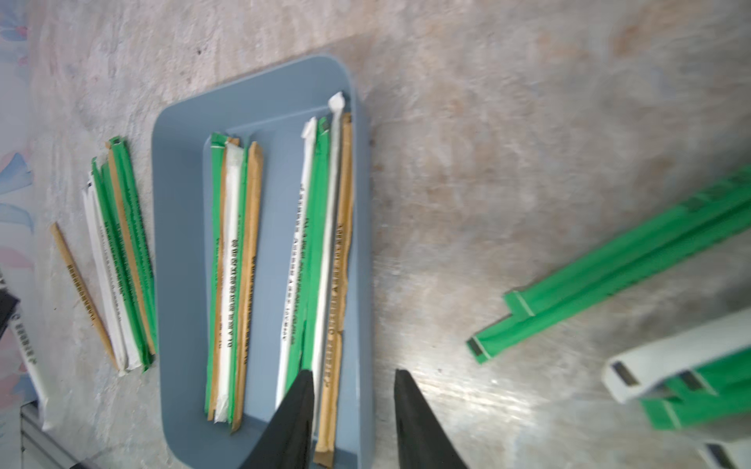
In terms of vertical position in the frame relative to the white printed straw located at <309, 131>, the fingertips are further down.
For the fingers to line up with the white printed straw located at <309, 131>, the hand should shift 0.039 meters to the left.
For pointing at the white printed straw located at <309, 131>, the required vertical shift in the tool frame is up.
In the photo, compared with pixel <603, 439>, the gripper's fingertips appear higher.
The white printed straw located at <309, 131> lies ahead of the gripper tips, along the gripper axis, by 0.141 meters.
